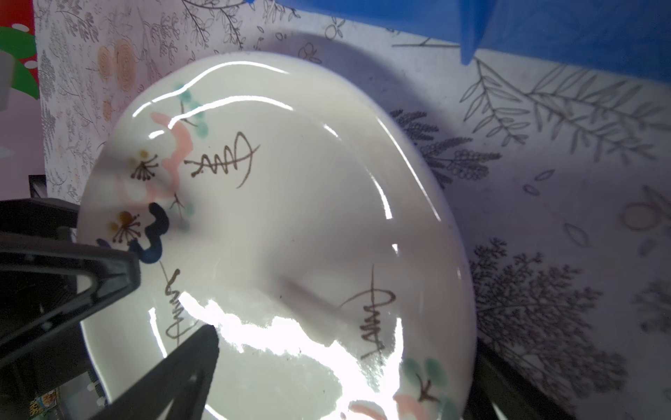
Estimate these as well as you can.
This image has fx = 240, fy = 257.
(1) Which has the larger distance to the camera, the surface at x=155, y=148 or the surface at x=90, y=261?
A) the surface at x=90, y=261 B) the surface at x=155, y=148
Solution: B
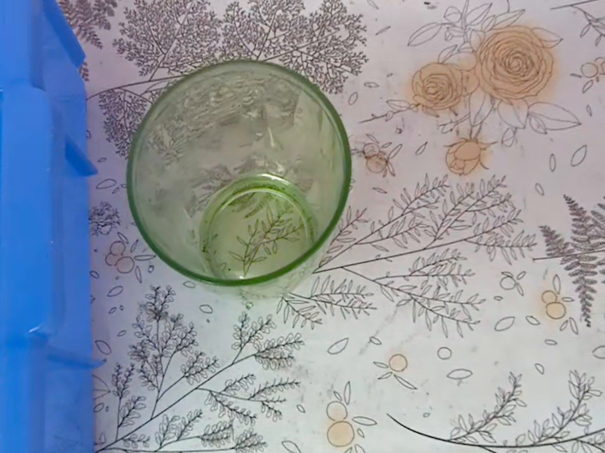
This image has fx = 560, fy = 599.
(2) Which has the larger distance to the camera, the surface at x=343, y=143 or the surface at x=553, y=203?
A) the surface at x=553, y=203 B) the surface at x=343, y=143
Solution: A
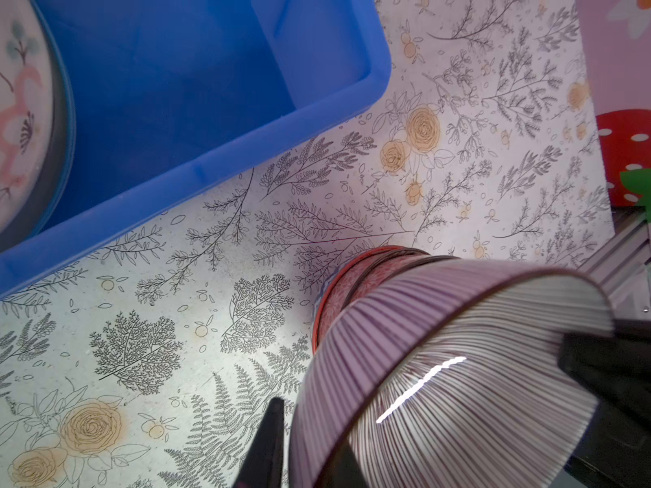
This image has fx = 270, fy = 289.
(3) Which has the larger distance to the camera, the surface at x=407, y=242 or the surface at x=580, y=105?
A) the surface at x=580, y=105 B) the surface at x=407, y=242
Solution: A
